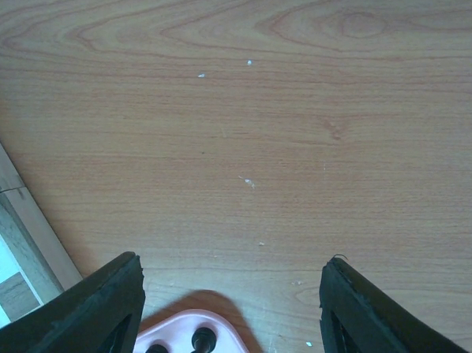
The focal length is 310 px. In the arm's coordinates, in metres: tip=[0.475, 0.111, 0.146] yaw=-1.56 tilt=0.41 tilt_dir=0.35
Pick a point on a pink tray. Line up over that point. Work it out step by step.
Pink tray: pixel (173, 333)
Going straight down, the gripper lands at: (261, 199)
Error right in the picture ~ -0.067 m
Error up in the picture ~ -0.108 m
Picture right, in the arm's axes = (cos(yaw), sin(yaw)) = (cos(-1.56), sin(-1.56)) = (0.011, -1.000)
Picture up, in the arm's axes = (-sin(yaw), cos(yaw)) = (1.000, 0.011)
Move = error right * picture right + error up * picture up = -0.067 * (0.011, -1.000) + (-0.108) * (1.000, 0.011) = (-0.109, 0.066) m
Target = tip + move = (0.475, 0.111) + (-0.109, 0.066) = (0.366, 0.177) m
Length of the move = sqrt((-0.109)**2 + 0.066**2) = 0.127 m
Lined up before moving (within 0.02 m)? 0.127 >= 0.02, so no
